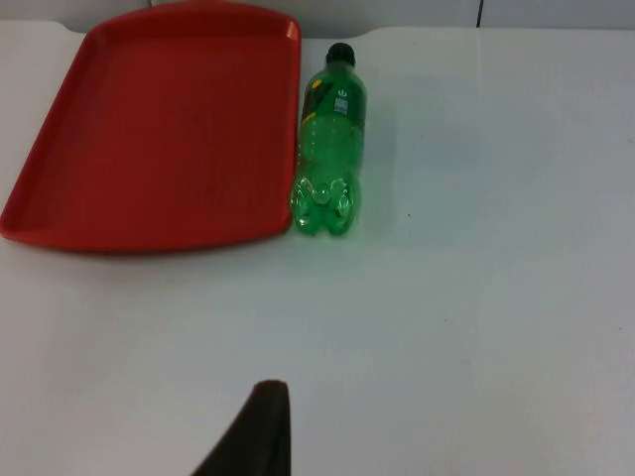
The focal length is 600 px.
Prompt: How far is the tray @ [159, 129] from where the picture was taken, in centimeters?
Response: The depth is 62 cm.

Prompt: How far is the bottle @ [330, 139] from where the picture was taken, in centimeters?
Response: The depth is 51 cm.

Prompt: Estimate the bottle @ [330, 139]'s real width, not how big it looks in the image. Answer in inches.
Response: The bottle @ [330, 139]: about 2 in.

